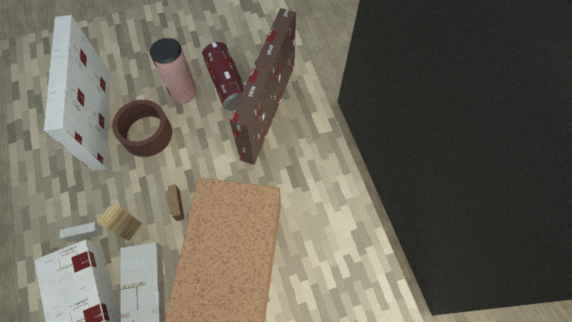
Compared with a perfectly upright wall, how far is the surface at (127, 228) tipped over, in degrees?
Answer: 0
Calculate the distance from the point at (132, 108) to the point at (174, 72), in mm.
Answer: 114
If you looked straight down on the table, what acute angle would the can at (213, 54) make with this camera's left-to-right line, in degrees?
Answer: 68
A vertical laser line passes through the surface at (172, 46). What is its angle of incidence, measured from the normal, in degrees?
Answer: 1
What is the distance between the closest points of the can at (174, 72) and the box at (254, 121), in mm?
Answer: 132
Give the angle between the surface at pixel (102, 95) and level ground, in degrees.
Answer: 90
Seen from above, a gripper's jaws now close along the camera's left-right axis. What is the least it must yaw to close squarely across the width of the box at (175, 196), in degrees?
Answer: 15
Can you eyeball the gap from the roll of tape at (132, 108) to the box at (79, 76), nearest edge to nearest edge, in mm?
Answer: 26
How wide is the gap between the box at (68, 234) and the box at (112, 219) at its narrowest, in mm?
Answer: 35
